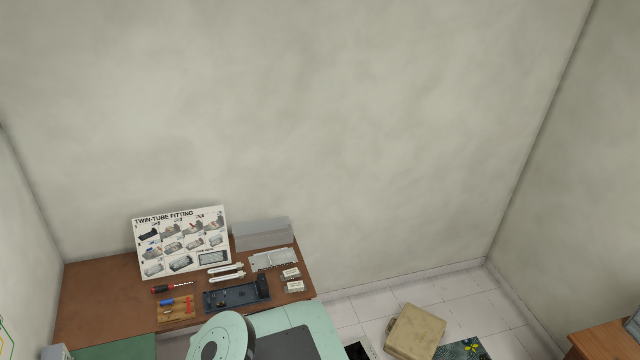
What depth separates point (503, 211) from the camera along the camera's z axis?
3.053 meters

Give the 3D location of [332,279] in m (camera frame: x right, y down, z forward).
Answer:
(0.082, 0.656, 2.917)

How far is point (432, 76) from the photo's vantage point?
2.169m

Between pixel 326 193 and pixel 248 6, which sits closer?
pixel 248 6

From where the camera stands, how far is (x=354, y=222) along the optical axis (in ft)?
8.668

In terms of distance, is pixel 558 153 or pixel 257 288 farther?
pixel 558 153

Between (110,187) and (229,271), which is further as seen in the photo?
(229,271)

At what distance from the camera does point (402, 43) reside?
6.577 feet

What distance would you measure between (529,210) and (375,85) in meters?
1.453

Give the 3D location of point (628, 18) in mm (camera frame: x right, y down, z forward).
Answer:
(1424, -745, 2042)

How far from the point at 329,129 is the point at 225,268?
847 millimetres

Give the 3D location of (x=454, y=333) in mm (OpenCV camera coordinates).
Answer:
(878, 1002, 2888)

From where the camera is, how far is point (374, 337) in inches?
111.48

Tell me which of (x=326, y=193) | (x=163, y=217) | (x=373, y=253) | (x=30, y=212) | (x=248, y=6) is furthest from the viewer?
(x=373, y=253)

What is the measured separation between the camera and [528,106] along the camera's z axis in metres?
2.504

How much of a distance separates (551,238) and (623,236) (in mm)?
480

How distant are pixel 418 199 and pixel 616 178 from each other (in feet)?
3.329

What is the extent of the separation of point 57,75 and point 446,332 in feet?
8.502

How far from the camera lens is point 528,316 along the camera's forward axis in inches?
117.06

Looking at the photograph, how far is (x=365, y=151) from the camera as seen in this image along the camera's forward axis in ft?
7.640

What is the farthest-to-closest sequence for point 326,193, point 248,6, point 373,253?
point 373,253
point 326,193
point 248,6

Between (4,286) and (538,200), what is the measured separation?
2734mm

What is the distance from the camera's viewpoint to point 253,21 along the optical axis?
5.701 ft
